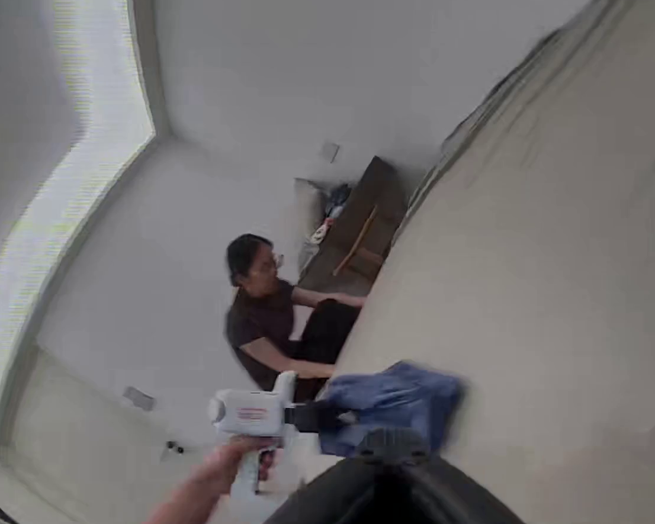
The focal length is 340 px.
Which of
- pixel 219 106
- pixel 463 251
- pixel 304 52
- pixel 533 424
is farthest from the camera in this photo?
pixel 219 106

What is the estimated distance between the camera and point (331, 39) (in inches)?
51.82

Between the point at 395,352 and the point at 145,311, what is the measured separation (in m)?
2.069

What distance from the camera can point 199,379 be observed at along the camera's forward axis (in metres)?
2.146

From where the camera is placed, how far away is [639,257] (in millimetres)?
239

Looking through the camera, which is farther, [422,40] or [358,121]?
[358,121]

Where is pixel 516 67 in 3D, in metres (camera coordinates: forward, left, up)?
(1.006, -0.670, 0.765)

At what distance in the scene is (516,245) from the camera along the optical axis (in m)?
0.478

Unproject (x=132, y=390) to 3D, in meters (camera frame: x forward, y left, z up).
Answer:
(2.010, 1.390, -0.832)

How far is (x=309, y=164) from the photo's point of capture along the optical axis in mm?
2178

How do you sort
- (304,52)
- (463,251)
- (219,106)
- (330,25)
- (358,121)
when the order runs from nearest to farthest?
(463,251) → (330,25) → (304,52) → (358,121) → (219,106)

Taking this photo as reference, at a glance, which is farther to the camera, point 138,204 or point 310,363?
point 138,204

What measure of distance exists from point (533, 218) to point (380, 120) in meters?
1.300

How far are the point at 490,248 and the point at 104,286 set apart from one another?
2.537m

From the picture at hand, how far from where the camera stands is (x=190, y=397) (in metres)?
2.097

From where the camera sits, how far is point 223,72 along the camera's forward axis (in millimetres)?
1767

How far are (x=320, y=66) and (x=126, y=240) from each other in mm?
1846

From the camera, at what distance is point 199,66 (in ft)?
5.882

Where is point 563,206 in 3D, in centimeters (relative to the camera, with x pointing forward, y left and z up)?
(40.5, -33.8, 9.1)

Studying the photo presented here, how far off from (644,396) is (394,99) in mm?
1550

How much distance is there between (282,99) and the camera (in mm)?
1779

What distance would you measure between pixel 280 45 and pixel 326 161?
2.604 ft

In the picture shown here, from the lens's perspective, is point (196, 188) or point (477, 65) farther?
point (196, 188)
